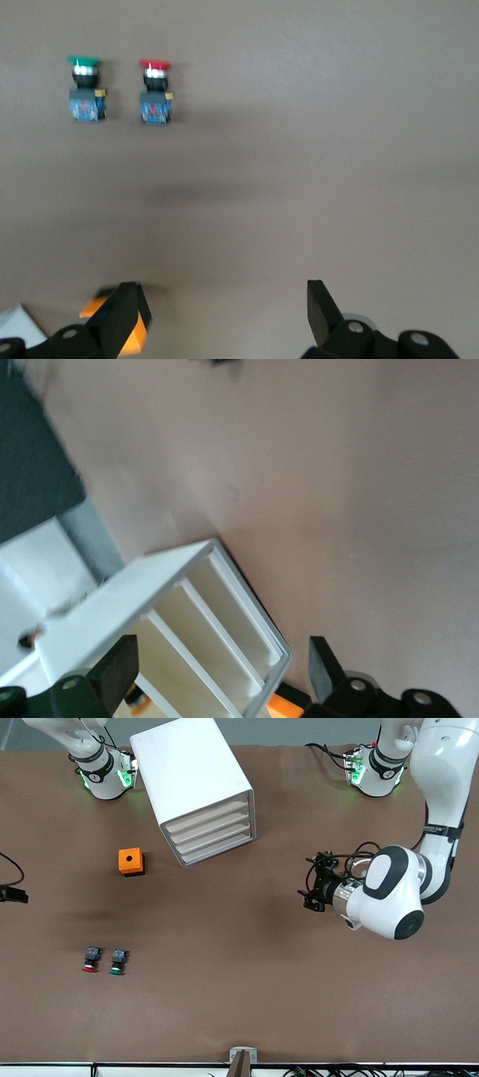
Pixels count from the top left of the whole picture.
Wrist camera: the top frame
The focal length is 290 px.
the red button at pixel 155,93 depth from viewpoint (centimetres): 37.0
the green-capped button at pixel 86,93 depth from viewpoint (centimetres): 36.9
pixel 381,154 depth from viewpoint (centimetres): 41.2
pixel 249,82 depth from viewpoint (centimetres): 38.5
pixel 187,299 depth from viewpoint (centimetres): 48.9
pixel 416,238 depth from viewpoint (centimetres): 45.1
